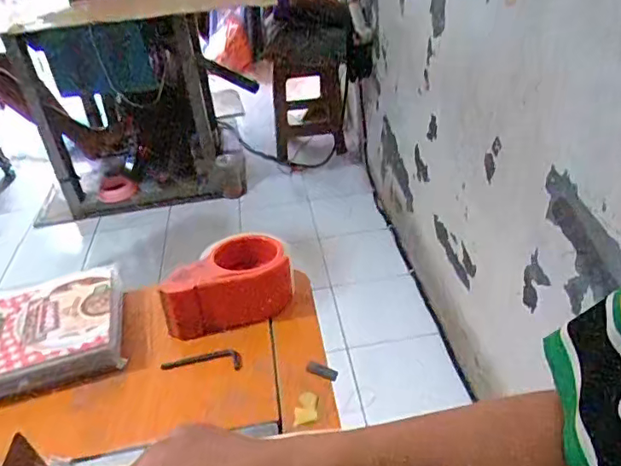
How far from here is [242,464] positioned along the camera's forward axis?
15.41 inches

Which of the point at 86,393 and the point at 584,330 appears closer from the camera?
the point at 584,330

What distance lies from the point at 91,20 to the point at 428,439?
8.645ft

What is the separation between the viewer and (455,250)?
1467 mm

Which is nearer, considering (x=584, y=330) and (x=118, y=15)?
(x=584, y=330)

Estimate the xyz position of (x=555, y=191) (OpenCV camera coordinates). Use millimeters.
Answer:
(397, -67, 868)

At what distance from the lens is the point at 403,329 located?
1.696m

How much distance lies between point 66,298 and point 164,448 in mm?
290

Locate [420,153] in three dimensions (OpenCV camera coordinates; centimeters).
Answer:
(34.7, -25.2, 171.8)

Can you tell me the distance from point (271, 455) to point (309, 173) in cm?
254.4

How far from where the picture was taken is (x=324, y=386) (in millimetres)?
514

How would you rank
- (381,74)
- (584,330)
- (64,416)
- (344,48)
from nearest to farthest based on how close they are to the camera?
(584,330) < (64,416) < (381,74) < (344,48)

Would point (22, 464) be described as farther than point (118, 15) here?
No

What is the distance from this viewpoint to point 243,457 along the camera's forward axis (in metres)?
0.396

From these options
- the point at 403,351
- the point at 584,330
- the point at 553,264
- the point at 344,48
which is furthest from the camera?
the point at 344,48

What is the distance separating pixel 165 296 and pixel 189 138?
231.3 centimetres

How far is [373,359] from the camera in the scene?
1703 mm

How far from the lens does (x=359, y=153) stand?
9.269 ft

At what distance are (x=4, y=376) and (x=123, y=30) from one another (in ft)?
7.521

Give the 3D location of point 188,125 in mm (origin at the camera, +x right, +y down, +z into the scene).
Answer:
(-605, -536, 2763)

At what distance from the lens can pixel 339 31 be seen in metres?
2.638

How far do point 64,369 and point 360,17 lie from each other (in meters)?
2.172

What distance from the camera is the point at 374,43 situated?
244.1 cm
